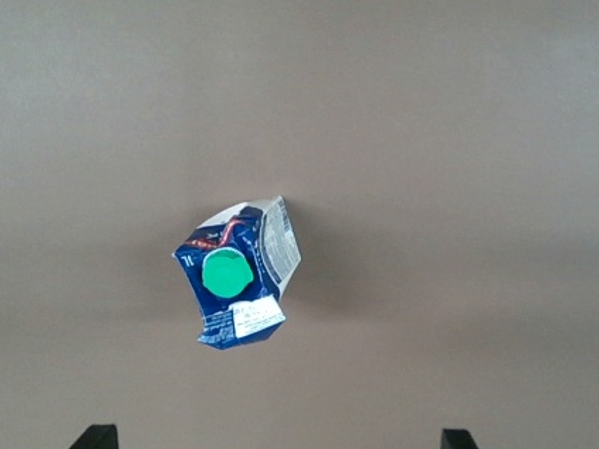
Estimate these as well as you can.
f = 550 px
[request] Is the green cap more than 0.019 m in width?
[reply] Yep.
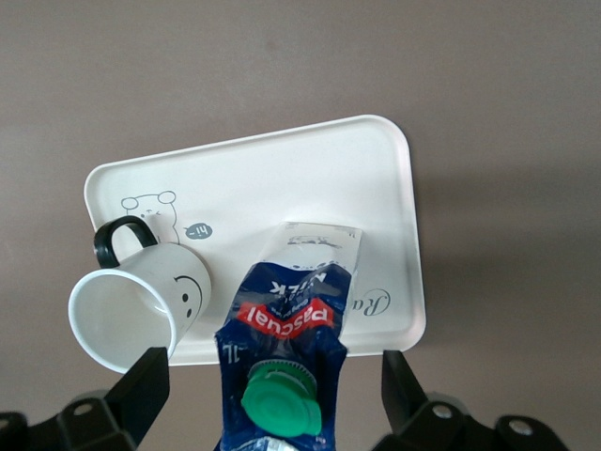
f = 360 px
[request] Is the white smiley cup more than 0.2 m in width?
[reply] Nope.
